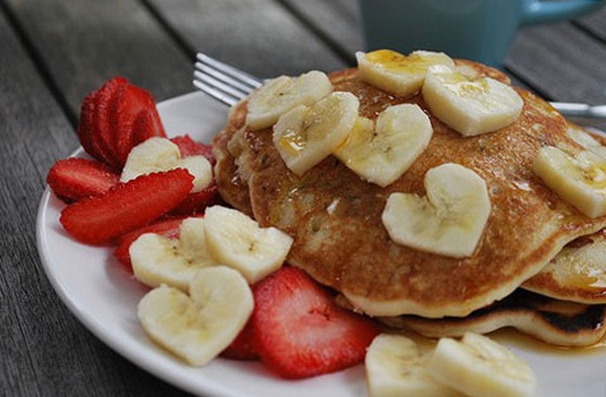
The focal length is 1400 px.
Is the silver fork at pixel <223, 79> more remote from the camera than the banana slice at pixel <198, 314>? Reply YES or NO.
YES

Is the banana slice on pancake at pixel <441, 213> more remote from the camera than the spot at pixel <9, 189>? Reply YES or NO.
NO

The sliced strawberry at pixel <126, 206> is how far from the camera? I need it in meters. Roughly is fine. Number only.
0.41

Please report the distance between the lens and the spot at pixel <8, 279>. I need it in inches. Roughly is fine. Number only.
17

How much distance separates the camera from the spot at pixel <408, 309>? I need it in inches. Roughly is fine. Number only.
15

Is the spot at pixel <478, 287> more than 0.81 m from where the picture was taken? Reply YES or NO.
NO

